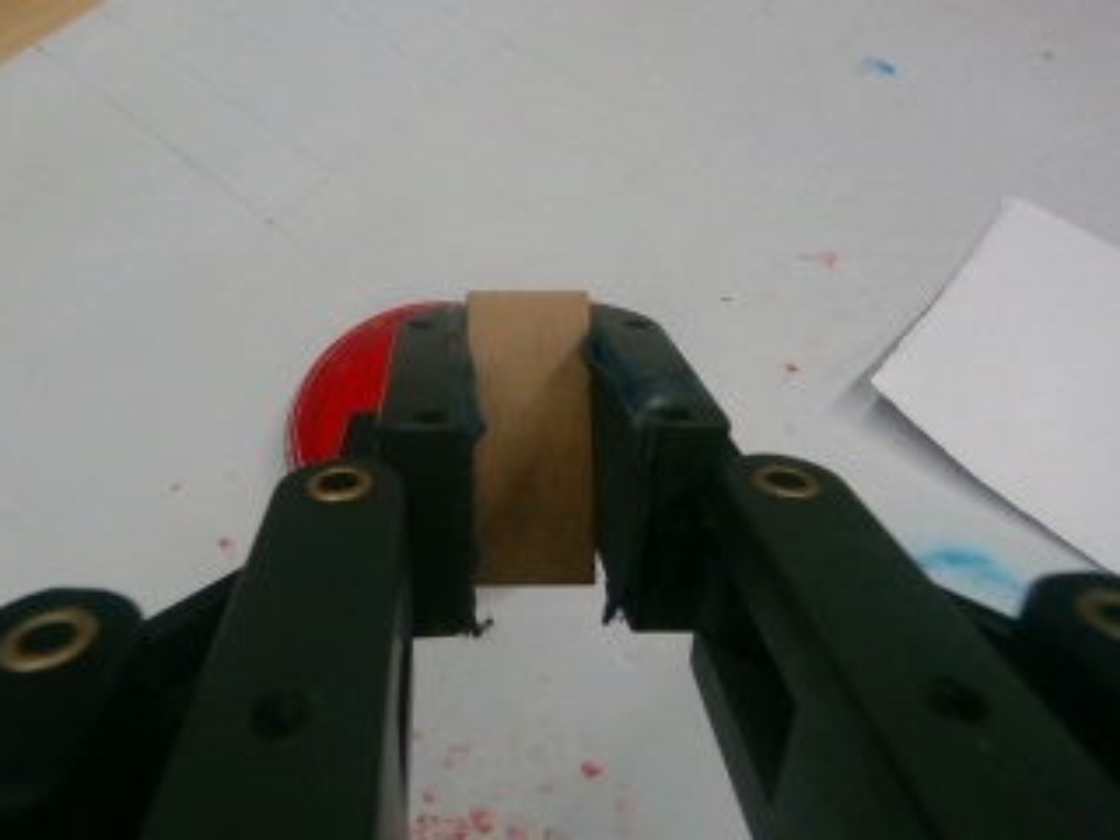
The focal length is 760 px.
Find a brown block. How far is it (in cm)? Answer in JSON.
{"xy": [530, 435], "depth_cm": 10.3}
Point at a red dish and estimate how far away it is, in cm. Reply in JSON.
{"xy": [344, 383], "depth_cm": 21.1}
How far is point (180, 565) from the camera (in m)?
0.203
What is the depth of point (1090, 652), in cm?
5.9
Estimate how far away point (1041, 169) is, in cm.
25.0
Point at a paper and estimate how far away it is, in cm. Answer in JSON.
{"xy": [1072, 397], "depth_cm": 21.1}
